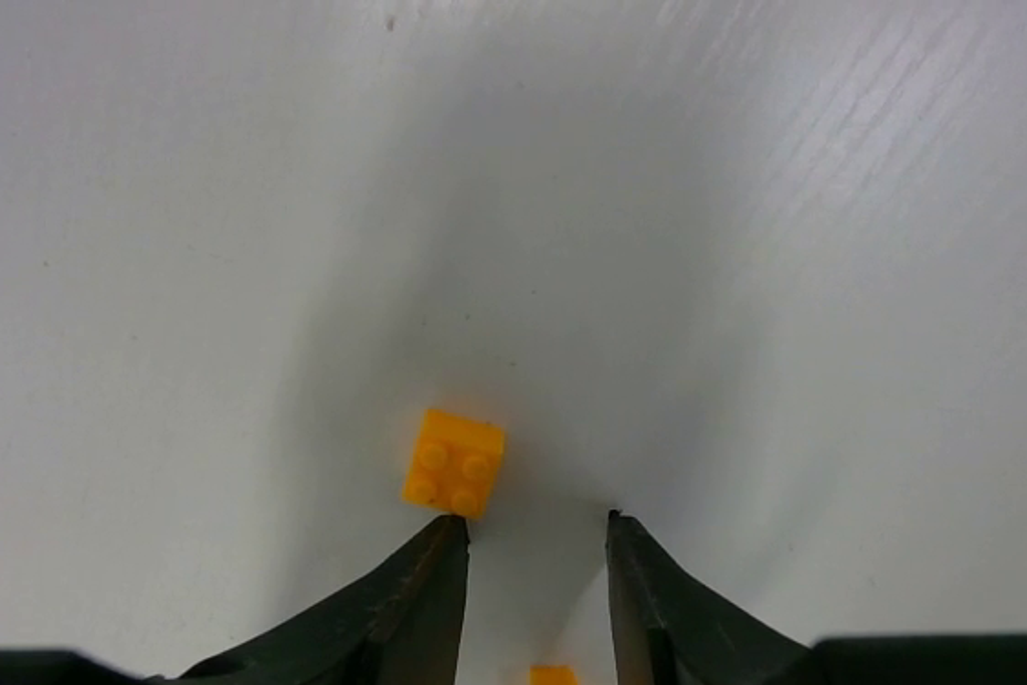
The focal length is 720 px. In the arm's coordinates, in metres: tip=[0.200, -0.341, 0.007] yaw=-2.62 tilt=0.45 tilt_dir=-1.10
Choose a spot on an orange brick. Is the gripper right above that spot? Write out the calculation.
Orange brick: pixel (455, 459)
Going straight down, the gripper lands at: (533, 523)
Error right in the image ≈ -0.014 m
Error up in the image ≈ 0.020 m
Image right, in the arm's axes = (cos(yaw), sin(yaw)) = (cos(-2.62), sin(-2.62)) = (-0.867, -0.498)
Image up, in the arm's axes = (-sin(yaw), cos(yaw)) = (0.498, -0.867)
Move = error right × image right + error up × image up = -0.014 × (-0.867, -0.498) + 0.020 × (0.498, -0.867) = (0.022, -0.010) m
Goal = tip + move = (0.200, -0.341) + (0.022, -0.010) = (0.222, -0.351) m
Length of the move = √(0.022² + (-0.010)²) = 0.024 m
Lined up (within 0.02 m)? 0.024 ≥ 0.02, so no
